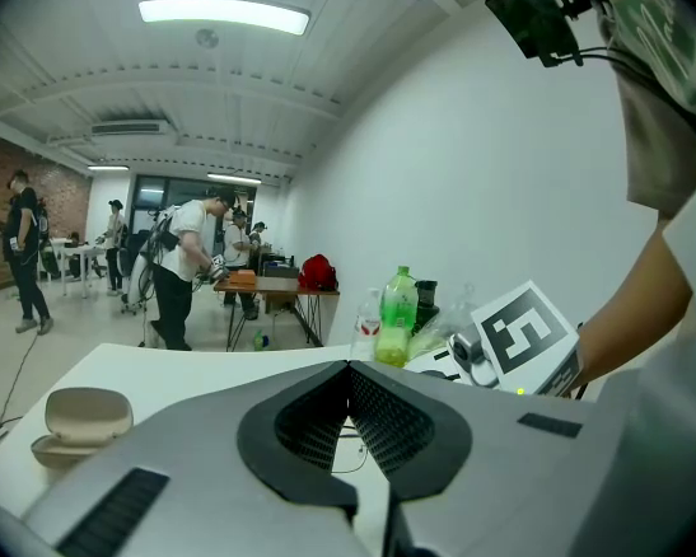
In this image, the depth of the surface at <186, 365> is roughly thirty-seven centimetres.
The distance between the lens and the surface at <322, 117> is two hundred thirteen centimetres.
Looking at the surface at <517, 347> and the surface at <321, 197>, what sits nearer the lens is the surface at <517, 347>.
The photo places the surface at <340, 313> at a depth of one hundred sixty centimetres.
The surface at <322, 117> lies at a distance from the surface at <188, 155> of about three hundred three centimetres.
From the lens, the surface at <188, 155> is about two hundred eighty-seven centimetres away.
